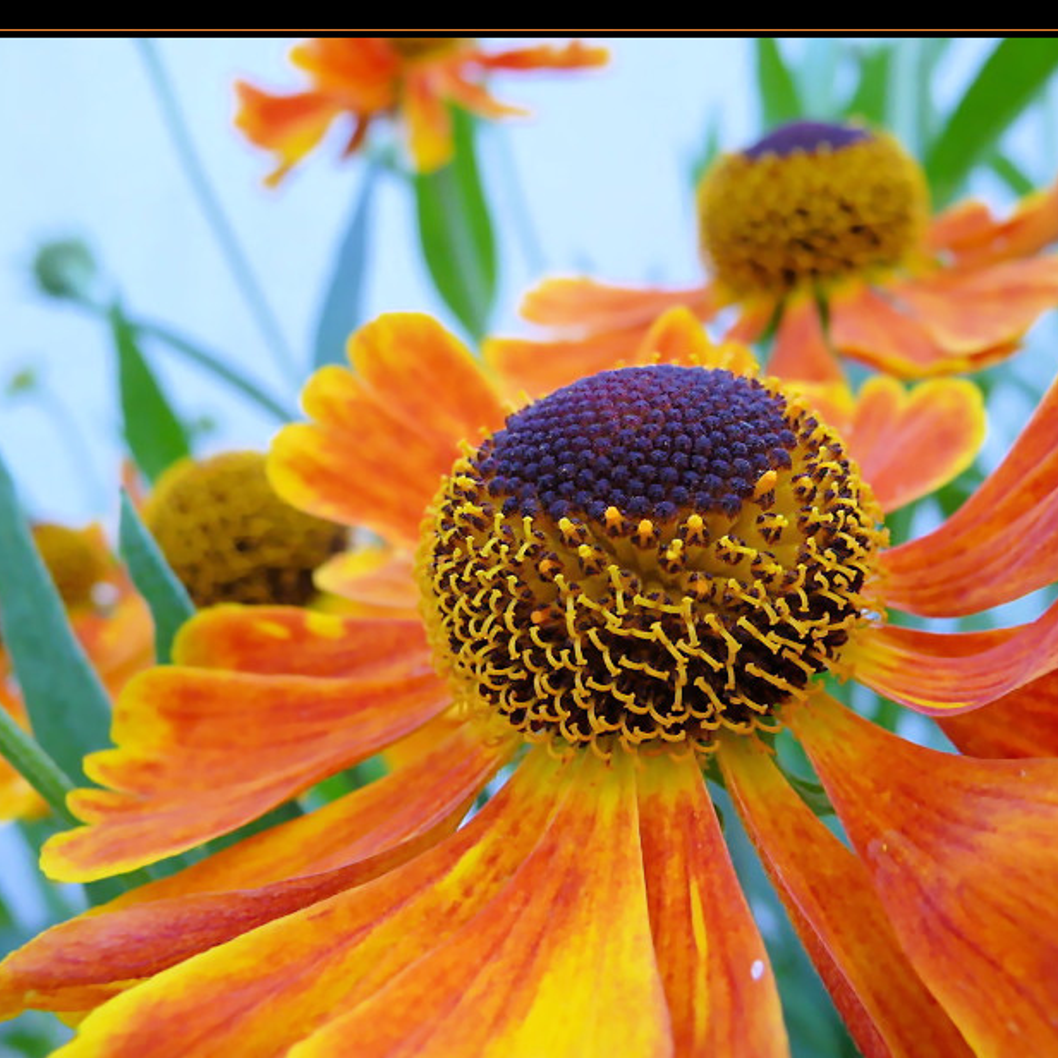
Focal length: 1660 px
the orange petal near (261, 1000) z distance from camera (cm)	6.8
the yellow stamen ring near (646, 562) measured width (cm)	2.2
